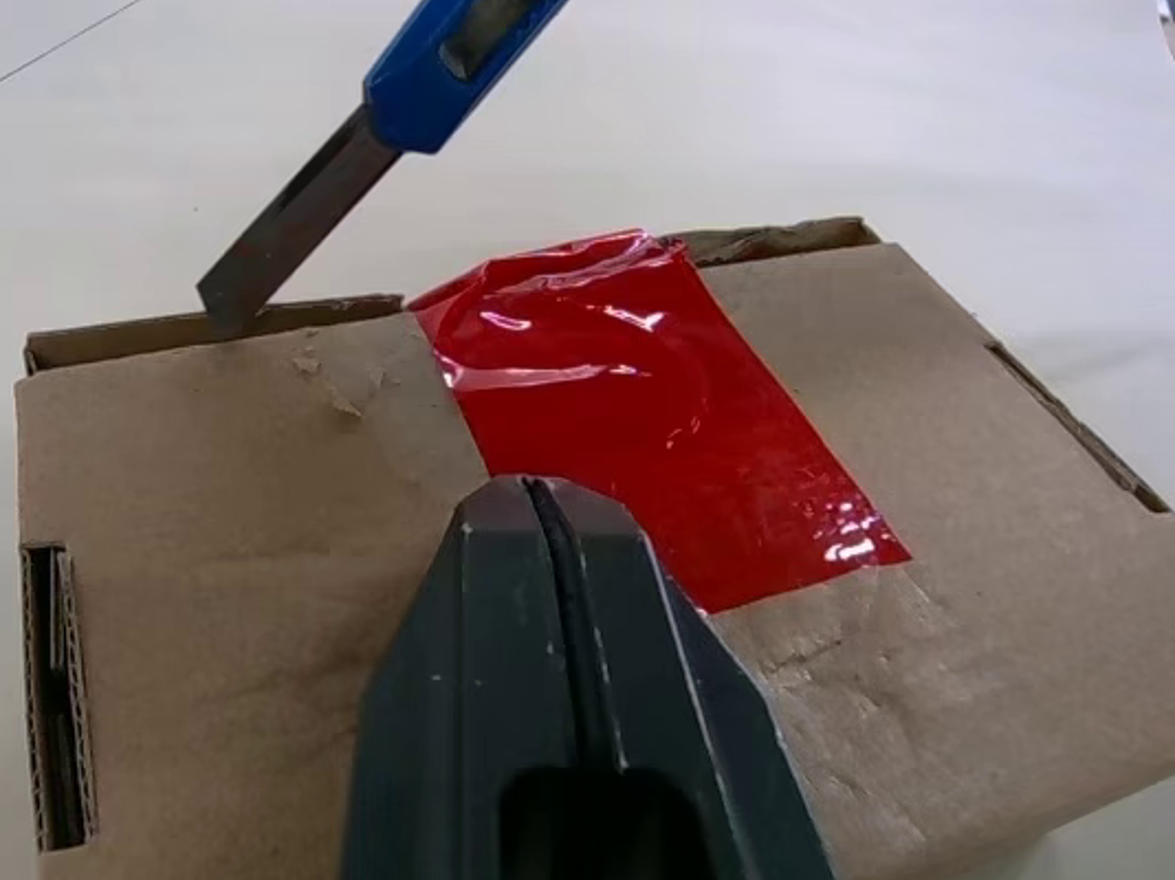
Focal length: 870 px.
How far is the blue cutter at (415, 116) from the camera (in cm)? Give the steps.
Physical size: about 1.3 cm
Edge pixels: (367, 74), (445, 142)
Size in pixels = sqrt((445 - 367)^2 + (142 - 74)^2) = 103 px
Depth = focal length * physical size / size in pixels = 870 * 1.3 / 103 = 11.0 cm
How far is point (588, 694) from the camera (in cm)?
6.1
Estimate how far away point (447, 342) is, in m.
0.123
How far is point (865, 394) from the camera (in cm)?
12.9
